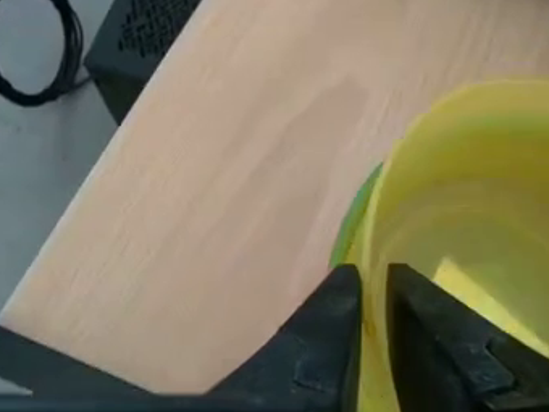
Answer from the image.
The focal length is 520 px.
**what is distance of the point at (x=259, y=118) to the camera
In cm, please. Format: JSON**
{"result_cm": 20.3}

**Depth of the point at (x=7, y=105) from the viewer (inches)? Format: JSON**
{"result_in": 51.5}

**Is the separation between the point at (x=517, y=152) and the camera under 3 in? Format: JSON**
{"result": false}

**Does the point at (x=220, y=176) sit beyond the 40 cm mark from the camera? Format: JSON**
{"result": false}

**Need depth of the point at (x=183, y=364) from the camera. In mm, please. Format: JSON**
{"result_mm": 171}

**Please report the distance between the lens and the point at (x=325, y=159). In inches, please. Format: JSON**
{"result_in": 7.8}

